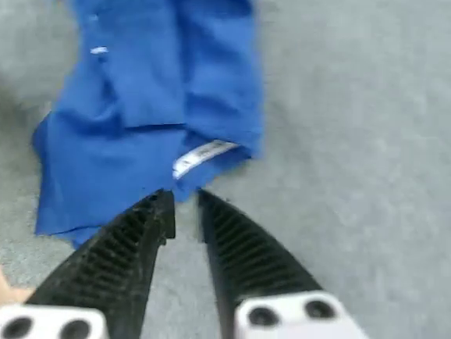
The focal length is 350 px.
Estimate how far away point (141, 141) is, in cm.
27.8
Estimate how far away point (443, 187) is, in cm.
32.4
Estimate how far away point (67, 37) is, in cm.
26.6
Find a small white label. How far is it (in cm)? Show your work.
Position in the image: (205, 155)
Edge pixels: (173, 171), (226, 142)
Apparent span = √((226 - 173)² + (171 - 142)²) = 60 px
Real span ≈ 4.9 cm
Depth = focal length · real span / apparent span = 350 · 4.9 / 60 = 28.6 cm
